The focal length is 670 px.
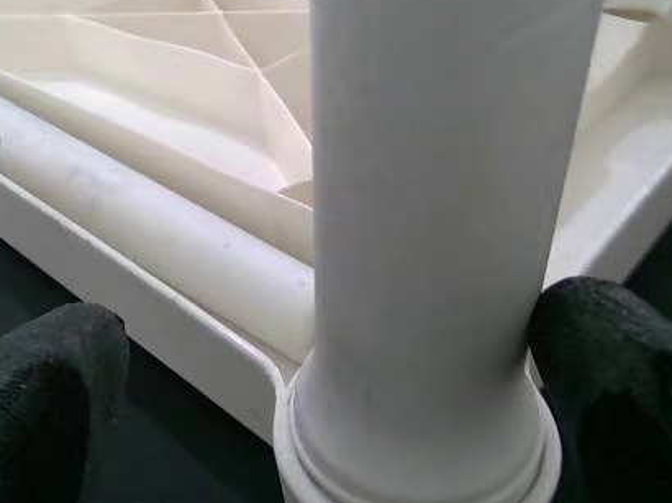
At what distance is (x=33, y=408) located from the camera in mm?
66

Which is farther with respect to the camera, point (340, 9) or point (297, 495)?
point (297, 495)

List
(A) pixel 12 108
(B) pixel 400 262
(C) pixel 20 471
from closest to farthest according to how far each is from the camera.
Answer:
1. (C) pixel 20 471
2. (B) pixel 400 262
3. (A) pixel 12 108

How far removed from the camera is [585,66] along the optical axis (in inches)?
3.12

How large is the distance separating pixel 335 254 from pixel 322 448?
0.037 metres

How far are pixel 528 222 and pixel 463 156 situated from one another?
0.015 m

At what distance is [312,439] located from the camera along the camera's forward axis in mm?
112

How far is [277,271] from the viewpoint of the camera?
0.507ft

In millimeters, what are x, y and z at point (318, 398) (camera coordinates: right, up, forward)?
(-3, -24, 109)

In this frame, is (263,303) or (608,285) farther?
(263,303)

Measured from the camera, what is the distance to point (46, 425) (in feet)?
0.222

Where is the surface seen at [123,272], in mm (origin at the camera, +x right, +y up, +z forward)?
(-55, -6, 168)

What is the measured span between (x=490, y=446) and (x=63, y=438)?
0.204 feet

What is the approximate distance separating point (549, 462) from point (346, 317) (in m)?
0.041

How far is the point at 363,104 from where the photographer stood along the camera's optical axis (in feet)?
0.256

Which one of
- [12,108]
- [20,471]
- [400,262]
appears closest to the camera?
[20,471]

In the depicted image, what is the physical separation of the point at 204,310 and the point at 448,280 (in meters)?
0.086

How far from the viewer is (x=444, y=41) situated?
7.2cm

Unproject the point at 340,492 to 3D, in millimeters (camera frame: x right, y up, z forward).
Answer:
(0, -40, 110)

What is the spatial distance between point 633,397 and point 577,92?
0.035 metres

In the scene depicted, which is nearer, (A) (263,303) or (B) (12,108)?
(A) (263,303)

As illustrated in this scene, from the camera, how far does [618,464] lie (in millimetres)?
76

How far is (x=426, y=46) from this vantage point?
7.2 centimetres
